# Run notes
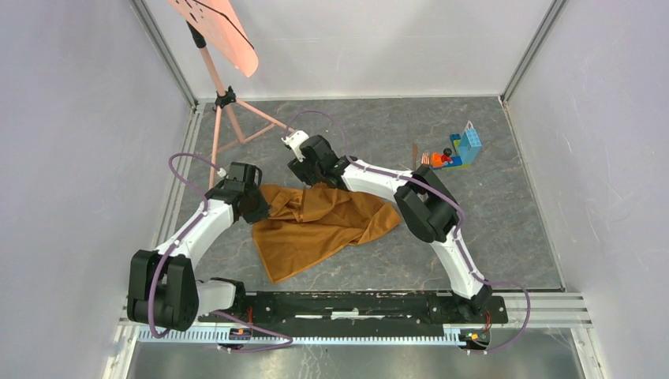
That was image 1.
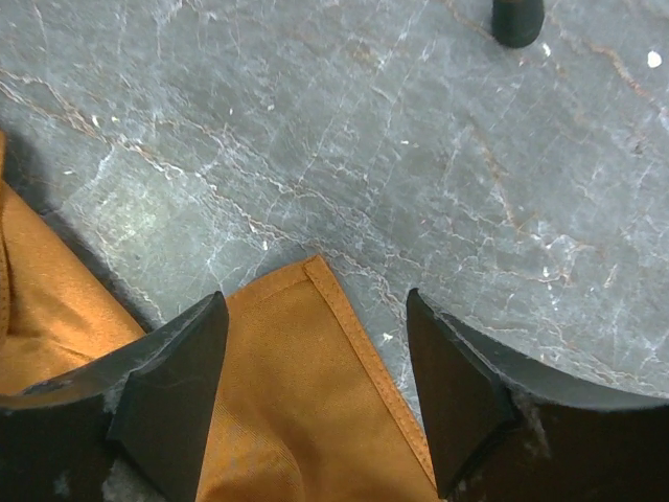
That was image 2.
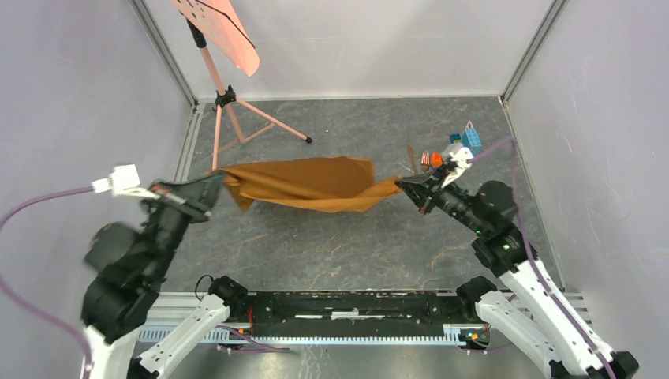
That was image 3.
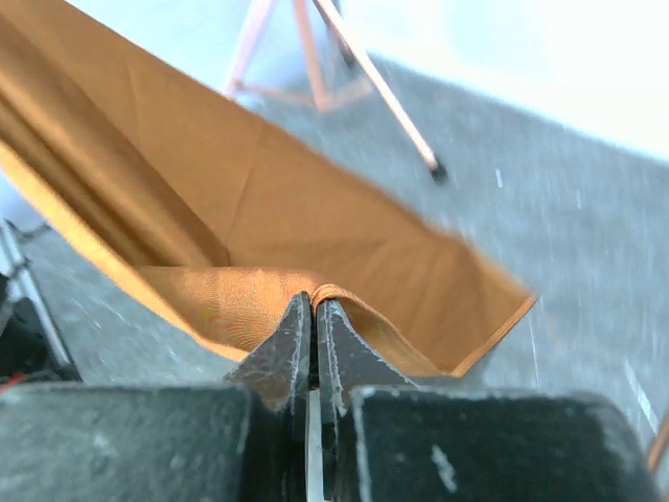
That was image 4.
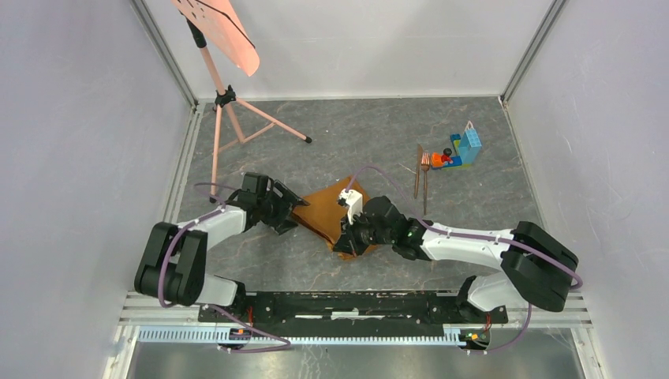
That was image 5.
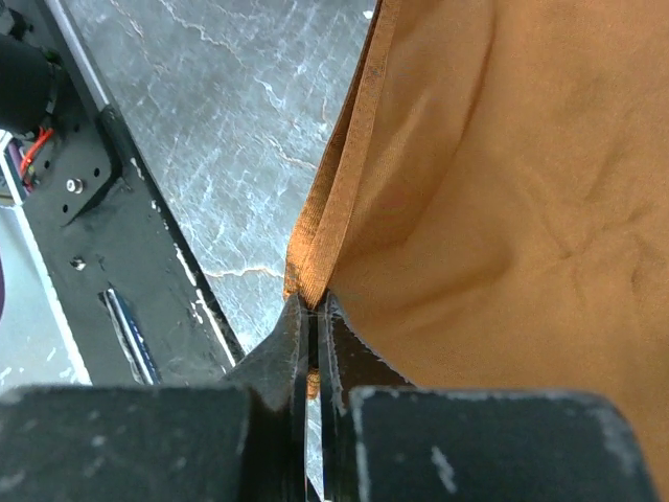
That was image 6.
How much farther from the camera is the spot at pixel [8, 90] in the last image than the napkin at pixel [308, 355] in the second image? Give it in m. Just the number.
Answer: 0.098
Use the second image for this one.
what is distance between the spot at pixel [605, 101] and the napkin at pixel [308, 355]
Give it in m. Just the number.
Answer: 0.176
